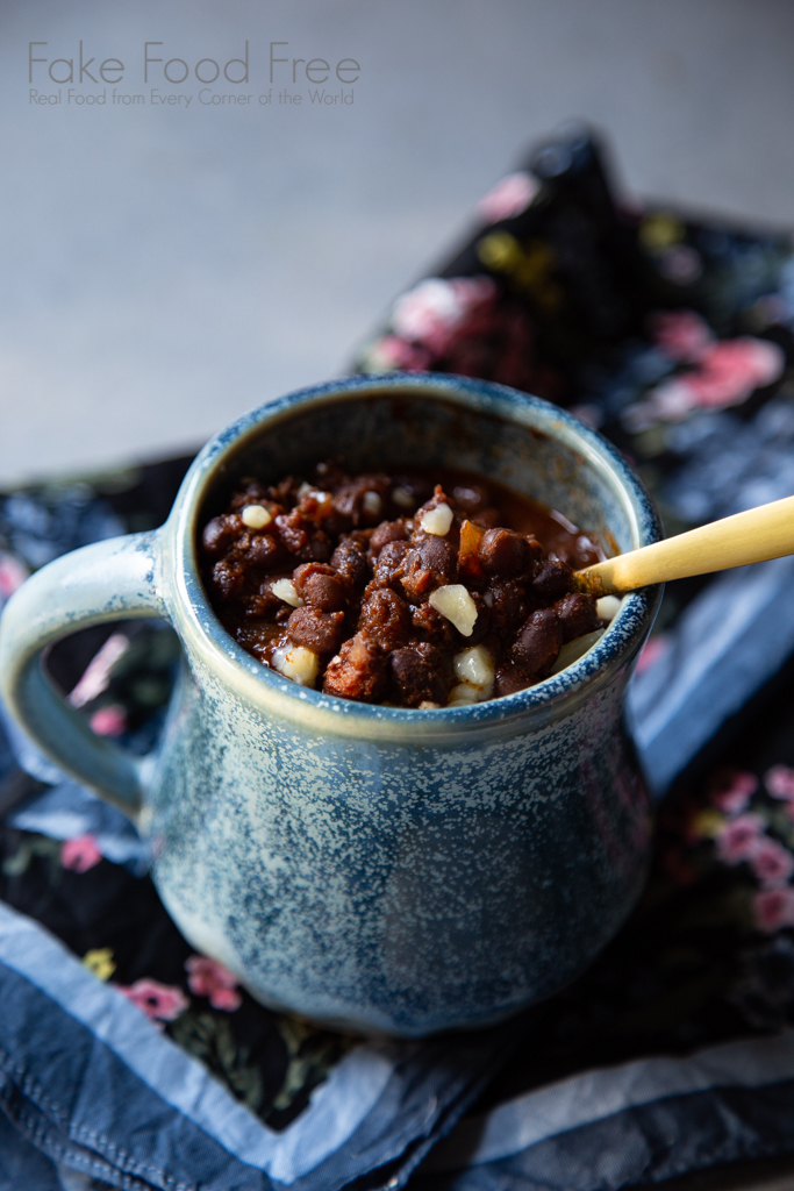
- the bean chili len: 7.3 centimeters
- the mug rim grasp width: 8.6 centimeters
- spatial distance the mug rim near (x=383, y=715) to the bean chili near (x=400, y=584): 3.6 centimeters
- the mug rim distance to camera: 27.8 centimeters
- depth to the bean chili: 30.7 centimeters
